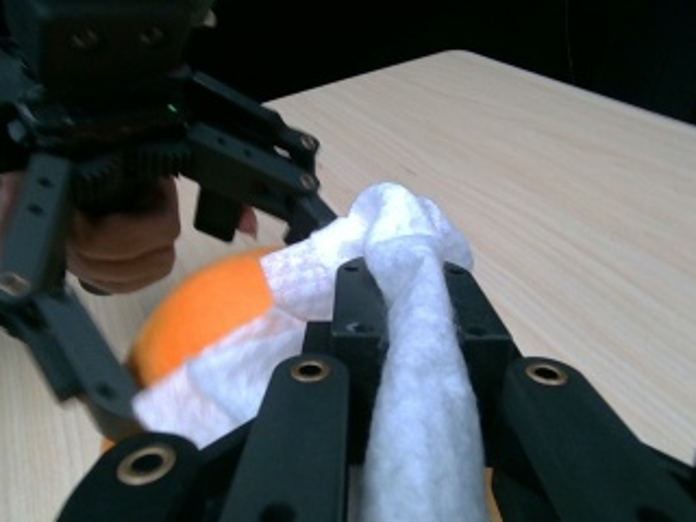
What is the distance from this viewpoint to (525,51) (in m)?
1.405

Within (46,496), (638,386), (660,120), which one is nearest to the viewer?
(46,496)

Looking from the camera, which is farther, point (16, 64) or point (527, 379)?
point (16, 64)

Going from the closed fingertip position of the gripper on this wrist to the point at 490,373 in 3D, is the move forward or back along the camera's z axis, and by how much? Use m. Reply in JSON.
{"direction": "back", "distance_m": 0.036}

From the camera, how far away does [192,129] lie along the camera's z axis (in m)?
0.174

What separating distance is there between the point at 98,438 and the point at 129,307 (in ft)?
0.299

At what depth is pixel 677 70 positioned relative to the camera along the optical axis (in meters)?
1.389

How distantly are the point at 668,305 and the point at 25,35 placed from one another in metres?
0.326

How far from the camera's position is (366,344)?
7.5 centimetres

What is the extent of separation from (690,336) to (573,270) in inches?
2.80

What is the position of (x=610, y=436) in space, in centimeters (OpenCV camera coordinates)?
(3.1, 2.1, 5.6)

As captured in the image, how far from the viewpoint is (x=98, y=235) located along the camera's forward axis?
0.177 m

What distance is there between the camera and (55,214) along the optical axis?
13.2 centimetres

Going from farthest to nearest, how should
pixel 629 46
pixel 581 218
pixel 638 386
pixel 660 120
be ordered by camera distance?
pixel 629 46, pixel 660 120, pixel 581 218, pixel 638 386

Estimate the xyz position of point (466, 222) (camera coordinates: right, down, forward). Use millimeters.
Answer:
(86, -28, 344)

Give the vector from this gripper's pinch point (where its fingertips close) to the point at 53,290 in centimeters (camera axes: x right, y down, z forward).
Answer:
(-8.5, 0.1, 0.8)

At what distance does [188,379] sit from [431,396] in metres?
0.054

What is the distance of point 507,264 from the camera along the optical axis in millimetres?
307

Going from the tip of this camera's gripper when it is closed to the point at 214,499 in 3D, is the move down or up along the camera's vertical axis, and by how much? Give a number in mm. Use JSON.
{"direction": "down", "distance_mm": 24}

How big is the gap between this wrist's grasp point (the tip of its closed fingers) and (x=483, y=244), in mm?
229

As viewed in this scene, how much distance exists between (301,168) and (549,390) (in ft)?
0.504

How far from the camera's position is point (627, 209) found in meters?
0.344

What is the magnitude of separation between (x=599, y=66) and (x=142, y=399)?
171.5 centimetres

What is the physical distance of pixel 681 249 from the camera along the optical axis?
0.308m

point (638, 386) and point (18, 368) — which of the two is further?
point (18, 368)

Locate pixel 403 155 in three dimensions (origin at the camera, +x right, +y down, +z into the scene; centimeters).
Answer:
(5.0, -9.5, 42.8)

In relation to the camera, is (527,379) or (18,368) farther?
(18,368)
